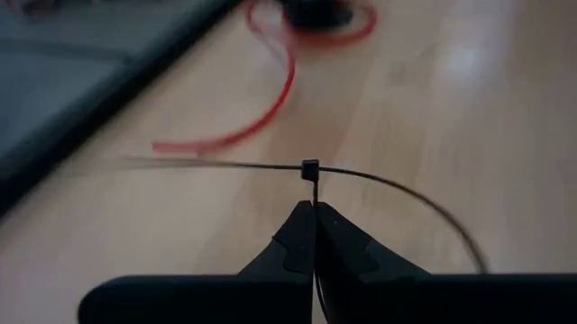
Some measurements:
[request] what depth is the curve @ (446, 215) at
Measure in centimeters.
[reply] Maybe 13.1 centimeters.
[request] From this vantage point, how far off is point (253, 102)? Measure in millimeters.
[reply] It's roughly 208 millimeters from the lens.
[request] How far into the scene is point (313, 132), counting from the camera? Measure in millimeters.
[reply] Looks like 179 millimeters.
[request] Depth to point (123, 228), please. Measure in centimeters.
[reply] About 14.9 centimeters from the camera.
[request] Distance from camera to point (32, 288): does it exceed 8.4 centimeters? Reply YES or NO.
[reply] YES
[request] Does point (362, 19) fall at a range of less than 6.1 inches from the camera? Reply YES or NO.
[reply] NO
